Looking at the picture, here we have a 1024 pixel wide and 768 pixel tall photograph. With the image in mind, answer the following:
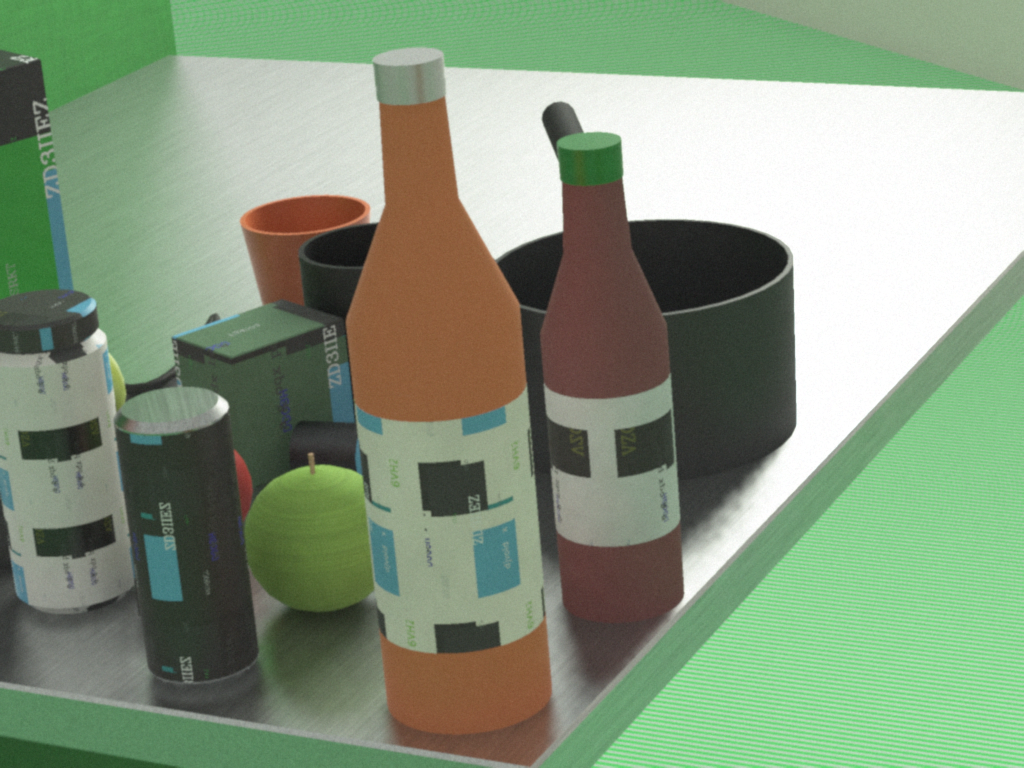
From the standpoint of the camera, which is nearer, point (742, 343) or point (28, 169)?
point (742, 343)

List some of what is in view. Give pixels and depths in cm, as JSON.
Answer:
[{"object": "jar", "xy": [60, 455], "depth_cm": 141.9}]

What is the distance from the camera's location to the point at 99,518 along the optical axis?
4.719 ft

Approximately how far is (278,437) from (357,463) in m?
0.055

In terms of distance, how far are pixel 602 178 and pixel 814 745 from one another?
5.702 feet

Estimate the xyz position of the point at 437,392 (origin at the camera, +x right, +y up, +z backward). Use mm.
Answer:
(-32, -4, -1241)

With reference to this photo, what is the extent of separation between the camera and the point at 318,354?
1.600 metres

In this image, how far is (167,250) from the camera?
2013mm

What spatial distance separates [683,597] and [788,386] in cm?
21.1

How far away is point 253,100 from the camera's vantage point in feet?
7.805

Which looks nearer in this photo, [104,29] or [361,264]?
[361,264]

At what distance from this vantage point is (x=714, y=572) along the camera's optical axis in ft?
4.719

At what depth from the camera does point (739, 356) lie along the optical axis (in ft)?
5.055

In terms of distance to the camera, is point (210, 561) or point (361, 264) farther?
point (361, 264)

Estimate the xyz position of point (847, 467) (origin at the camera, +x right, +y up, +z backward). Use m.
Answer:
(0.184, -0.046, -1.593)

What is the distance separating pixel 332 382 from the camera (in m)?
1.611

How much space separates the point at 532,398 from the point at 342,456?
0.107m

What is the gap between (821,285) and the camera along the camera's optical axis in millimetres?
1831
